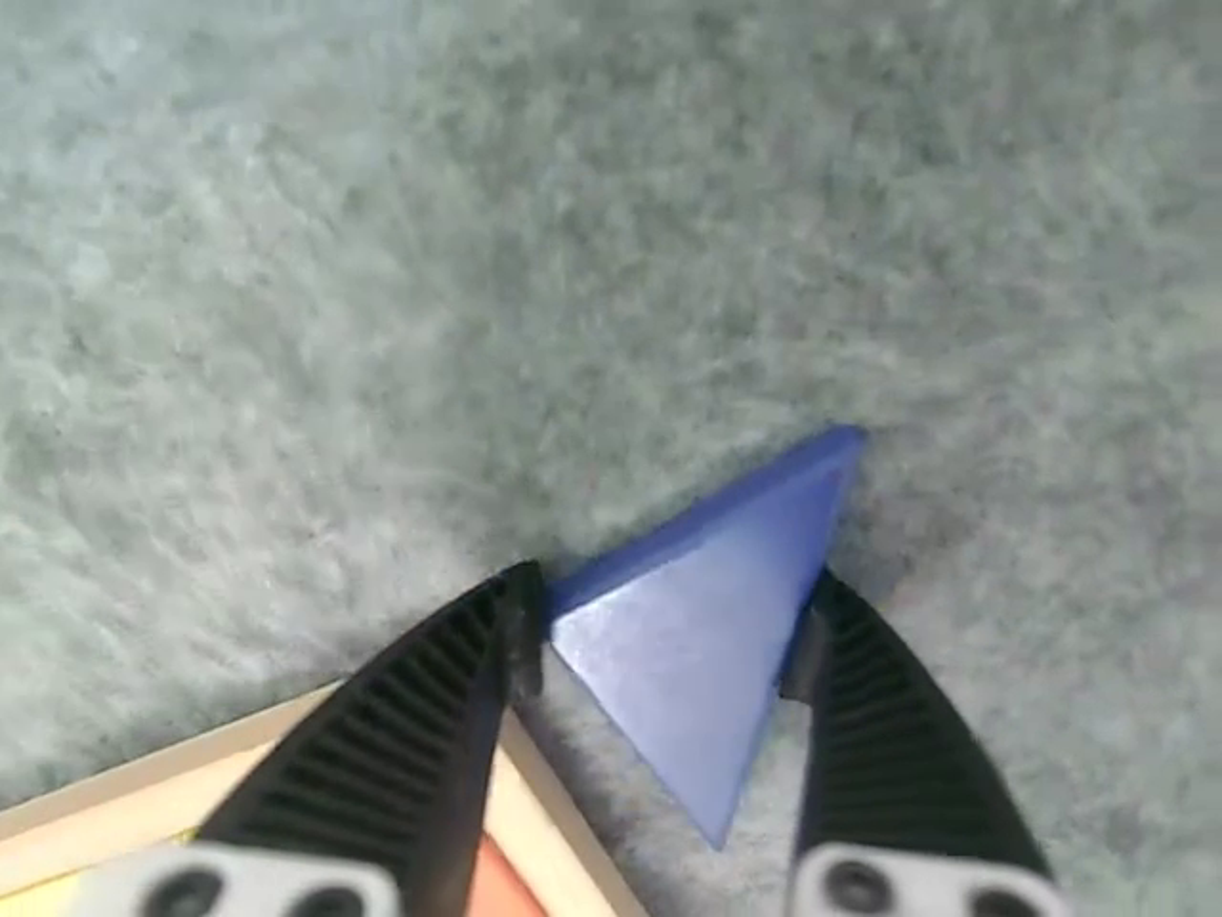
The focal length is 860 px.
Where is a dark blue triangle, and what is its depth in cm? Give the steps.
Location: (701, 619)
Edges: (583, 563), (793, 640)
Size in the image = √((793 − 583)² + (640 − 563)²) = 224 px
True size ≈ 3.2 cm
Distance = focal length × true size / size in the image = 860 × 3.2 / 224 = 12.3 cm
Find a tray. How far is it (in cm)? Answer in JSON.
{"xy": [115, 820], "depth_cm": 13.9}
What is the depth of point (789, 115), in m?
0.10
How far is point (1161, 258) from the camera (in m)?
0.10
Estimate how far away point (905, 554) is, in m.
0.13
